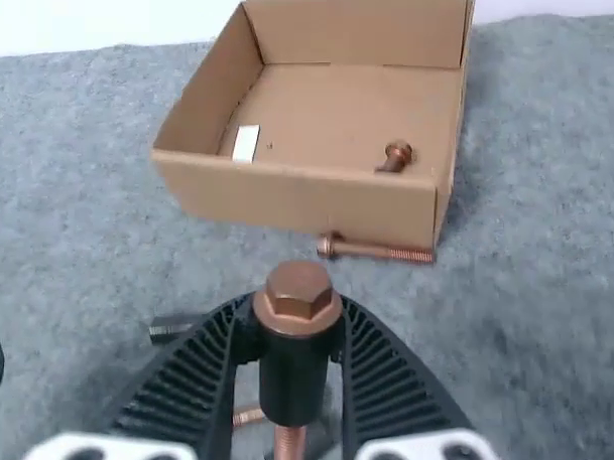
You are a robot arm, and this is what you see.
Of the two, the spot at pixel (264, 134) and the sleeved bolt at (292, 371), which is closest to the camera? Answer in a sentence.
In the comparison between the spot at pixel (264, 134) and the sleeved bolt at (292, 371), the closer to the camera is the sleeved bolt at (292, 371).

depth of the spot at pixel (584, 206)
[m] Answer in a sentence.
From the viewpoint of this photo, the spot at pixel (584, 206) is 0.293 metres away.

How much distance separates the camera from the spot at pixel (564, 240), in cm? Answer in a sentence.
The estimated depth of the spot at pixel (564, 240) from the camera is 28.3 centimetres.

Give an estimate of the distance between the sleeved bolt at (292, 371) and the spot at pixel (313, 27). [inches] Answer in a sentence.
Measured point to point, the sleeved bolt at (292, 371) and the spot at pixel (313, 27) are 13.7 inches apart.

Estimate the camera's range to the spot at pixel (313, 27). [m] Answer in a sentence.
Seen from the camera, the spot at pixel (313, 27) lies at a depth of 0.392 metres.

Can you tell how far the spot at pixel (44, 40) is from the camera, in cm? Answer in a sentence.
Along the camera's viewing axis, the spot at pixel (44, 40) is 52.3 centimetres out.

